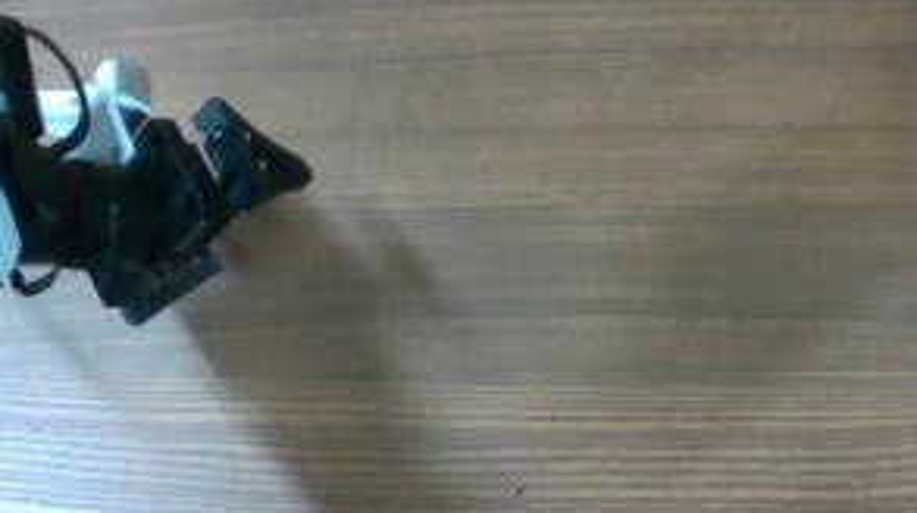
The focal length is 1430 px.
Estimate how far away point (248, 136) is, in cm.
82.6
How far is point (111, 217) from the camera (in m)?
0.762
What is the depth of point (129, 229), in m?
0.773
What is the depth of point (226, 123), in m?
0.798
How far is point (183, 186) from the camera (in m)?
0.781
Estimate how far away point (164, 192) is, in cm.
79.0
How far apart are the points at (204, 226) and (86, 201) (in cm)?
6.6
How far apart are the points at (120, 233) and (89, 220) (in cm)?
2.2
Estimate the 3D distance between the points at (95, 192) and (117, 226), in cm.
2.2
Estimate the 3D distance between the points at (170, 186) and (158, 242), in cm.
3.3
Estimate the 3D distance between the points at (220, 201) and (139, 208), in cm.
4.3
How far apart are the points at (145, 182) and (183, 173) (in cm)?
2.4
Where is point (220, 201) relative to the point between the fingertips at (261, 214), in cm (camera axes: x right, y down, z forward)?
-0.3, -0.2, -9.8
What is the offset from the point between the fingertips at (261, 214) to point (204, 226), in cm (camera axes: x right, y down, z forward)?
-1.1, 1.2, -10.0
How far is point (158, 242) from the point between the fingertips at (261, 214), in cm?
10.4
